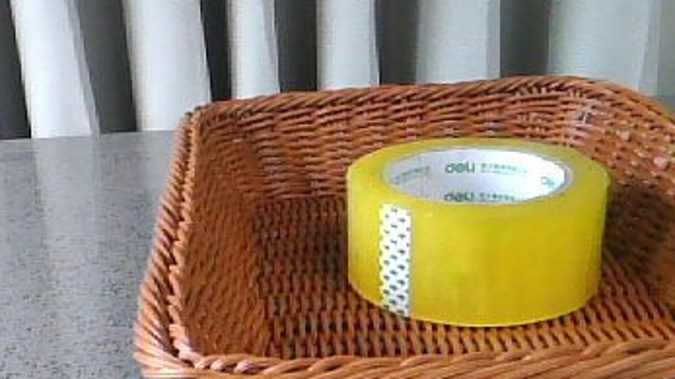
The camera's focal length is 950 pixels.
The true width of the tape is 4.3 inches.
